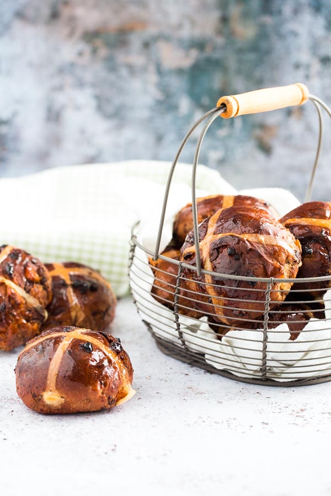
Planning a pinch grasp on the wooden basket handle seen at (264, 100): how wide is it? Use a full sentence. -> The wooden basket handle seen at (264, 100) is roughly 0.016 m across.
Please tell me the depth of the curved metal handle bar seen at (193, 189) as seen from the camera. Use a full sentence. -> Seen from the camera, the curved metal handle bar seen at (193, 189) lies at a depth of 0.588 m.
depth of the wooden basket handle seen at (264, 100)
Use a full sentence. -> In camera coordinates, the wooden basket handle seen at (264, 100) has a depth of 0.615 m.
Say how far the wooden basket handle seen at (264, 100) is from the curved metal handle bar seen at (193, 189). Use a full sentence. -> The wooden basket handle seen at (264, 100) and the curved metal handle bar seen at (193, 189) are 0.087 m apart.
